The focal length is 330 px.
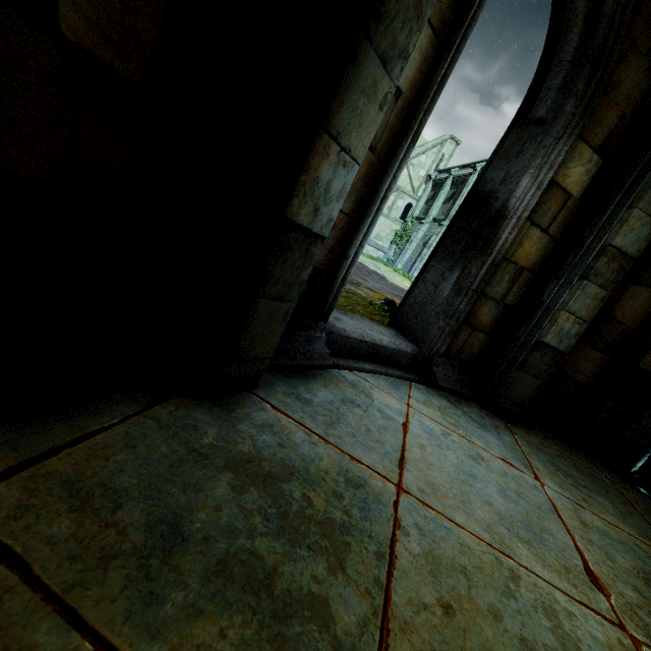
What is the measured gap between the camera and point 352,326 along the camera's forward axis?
3.18 metres

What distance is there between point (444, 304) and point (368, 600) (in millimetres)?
2930

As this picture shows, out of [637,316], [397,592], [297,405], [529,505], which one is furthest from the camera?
[637,316]

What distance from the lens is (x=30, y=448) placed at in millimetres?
989

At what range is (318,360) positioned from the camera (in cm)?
242

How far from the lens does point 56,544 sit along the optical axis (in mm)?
805

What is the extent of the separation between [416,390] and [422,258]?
2369 centimetres

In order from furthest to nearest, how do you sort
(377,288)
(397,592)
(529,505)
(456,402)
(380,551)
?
(377,288) → (456,402) → (529,505) → (380,551) → (397,592)

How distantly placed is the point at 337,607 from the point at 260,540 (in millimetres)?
296

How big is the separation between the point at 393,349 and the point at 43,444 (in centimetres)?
279

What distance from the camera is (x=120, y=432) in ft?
3.89

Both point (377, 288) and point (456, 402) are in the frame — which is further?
point (377, 288)

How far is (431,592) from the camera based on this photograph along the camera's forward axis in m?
1.17

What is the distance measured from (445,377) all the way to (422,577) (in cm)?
250

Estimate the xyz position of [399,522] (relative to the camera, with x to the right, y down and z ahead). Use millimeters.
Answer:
(321, 856, 1415)

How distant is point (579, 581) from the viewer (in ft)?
5.28

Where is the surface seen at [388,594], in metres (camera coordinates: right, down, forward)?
(0.21, 0.90, 1.08)

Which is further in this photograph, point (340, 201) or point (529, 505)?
point (529, 505)

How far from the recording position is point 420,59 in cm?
200

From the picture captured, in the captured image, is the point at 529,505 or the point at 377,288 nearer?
the point at 529,505

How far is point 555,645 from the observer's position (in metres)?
1.20

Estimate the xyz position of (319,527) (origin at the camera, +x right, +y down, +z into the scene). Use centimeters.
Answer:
(-2, 75, 120)

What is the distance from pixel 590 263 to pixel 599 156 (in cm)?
105
